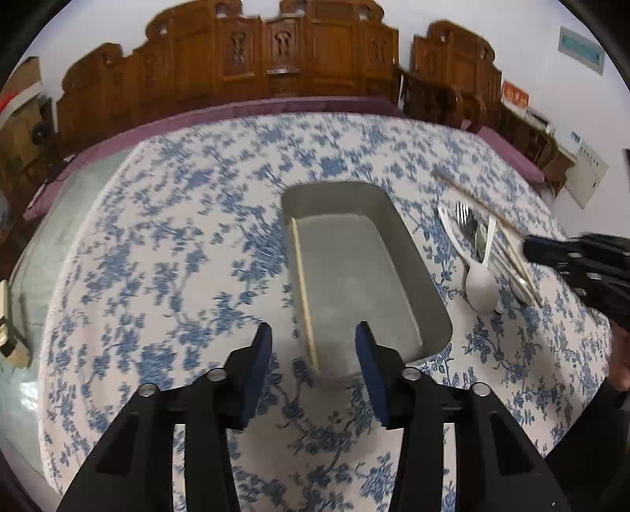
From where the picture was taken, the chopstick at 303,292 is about 245 mm away.
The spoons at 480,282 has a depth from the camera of 245 mm.
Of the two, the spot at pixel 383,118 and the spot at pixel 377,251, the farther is the spot at pixel 383,118.
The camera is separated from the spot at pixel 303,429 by 170 mm.
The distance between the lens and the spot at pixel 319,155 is 407 mm.
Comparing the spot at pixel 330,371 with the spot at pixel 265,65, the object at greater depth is the spot at pixel 265,65.
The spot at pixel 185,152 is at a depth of 422 mm.
